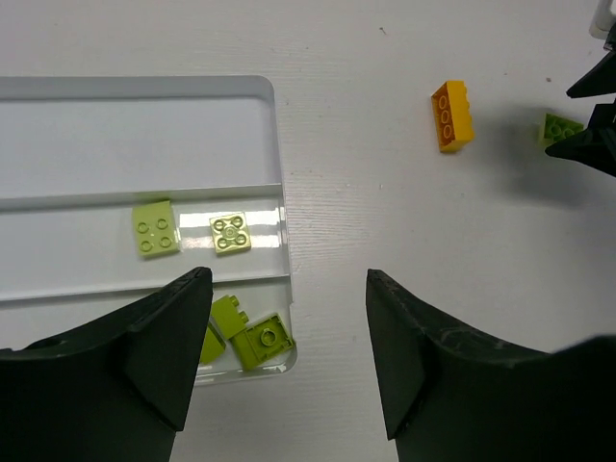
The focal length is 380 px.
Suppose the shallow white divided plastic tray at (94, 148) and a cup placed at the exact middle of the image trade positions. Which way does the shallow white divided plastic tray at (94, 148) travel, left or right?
right
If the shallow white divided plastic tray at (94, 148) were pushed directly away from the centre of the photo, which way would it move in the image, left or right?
left
